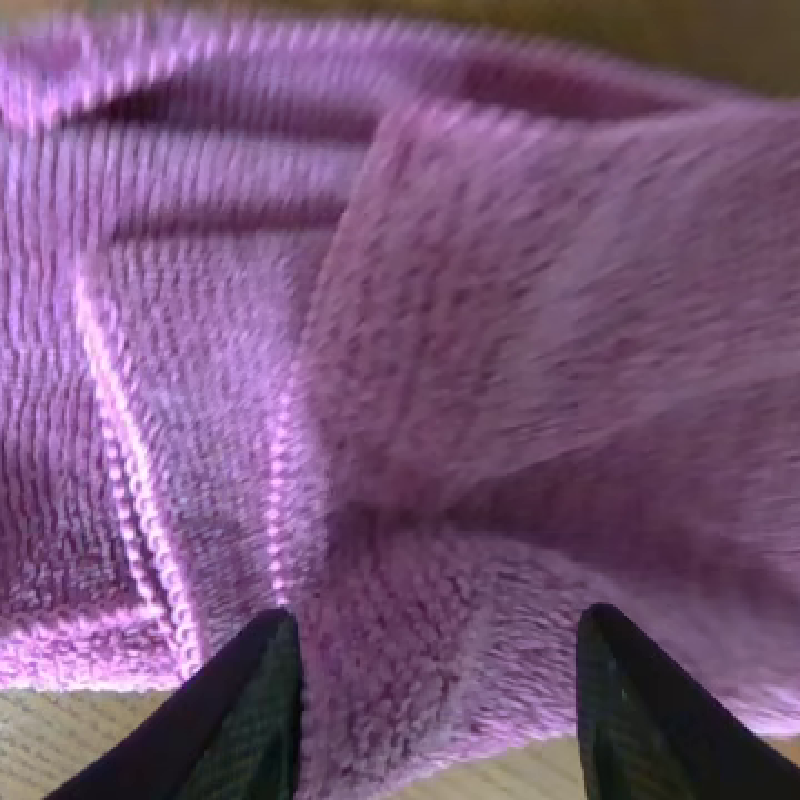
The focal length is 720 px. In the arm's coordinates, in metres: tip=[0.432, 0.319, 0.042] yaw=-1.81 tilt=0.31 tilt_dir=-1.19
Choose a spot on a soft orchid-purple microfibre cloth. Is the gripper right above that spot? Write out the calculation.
Soft orchid-purple microfibre cloth: at (423, 332)
Spot straight below the gripper: (379, 547)
Gap right in the picture ≈ 0.007 m
Gap up in the picture ≈ 0.039 m
Picture right, in the arm's axes = (cos(yaw), sin(yaw)) = (cos(-1.81), sin(-1.81)) = (-0.237, -0.972)
Picture up, in the arm's axes = (-sin(yaw), cos(yaw)) = (0.972, -0.237)
Move = gap right × picture right + gap up × picture up = 0.007 × (-0.237, -0.972) + 0.039 × (0.972, -0.237) = (0.036, -0.016) m
Goal = tip + move = (0.432, 0.319) + (0.036, -0.016) = (0.468, 0.303) m
Distance to move = √(0.036² + (-0.016)²) = 0.039 m
Lined up (within 0.02 m)? 0.039 ≥ 0.02, so no
